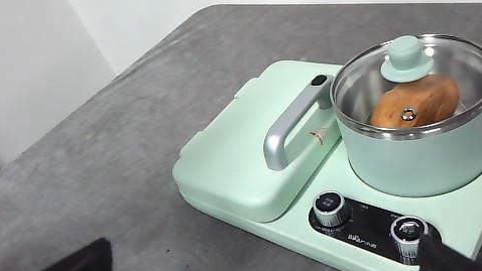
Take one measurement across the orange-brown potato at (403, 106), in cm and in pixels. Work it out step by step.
Physical size: about 8.4 cm
Edge pixels: (371, 116), (457, 90)
Apparent size = sqrt((457 - 371)^2 + (116 - 90)^2) = 90 px
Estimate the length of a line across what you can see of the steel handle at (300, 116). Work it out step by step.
Physical size: about 13.1 cm
Edge pixels: (266, 163), (330, 75)
Apparent size = sqrt((330 - 266)^2 + (163 - 75)^2) = 109 px
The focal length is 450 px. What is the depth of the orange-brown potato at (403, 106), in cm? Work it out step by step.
Depth = focal length * physical size / apparent size = 450 * 8.4 / 90 = 42.0 cm
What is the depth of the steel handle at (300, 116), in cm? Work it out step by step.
Depth = focal length * physical size / apparent size = 450 * 13.1 / 109 = 54.1 cm
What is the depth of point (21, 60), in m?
1.49
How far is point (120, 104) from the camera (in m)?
0.92
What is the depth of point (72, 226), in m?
0.69
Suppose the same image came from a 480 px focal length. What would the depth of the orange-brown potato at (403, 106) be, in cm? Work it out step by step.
Depth = focal length * physical size / apparent size = 480 * 8.4 / 90 = 44.8 cm
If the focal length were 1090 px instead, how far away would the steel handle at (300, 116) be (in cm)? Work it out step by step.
Depth = focal length * physical size / apparent size = 1090 * 13.1 / 109 = 131.0 cm
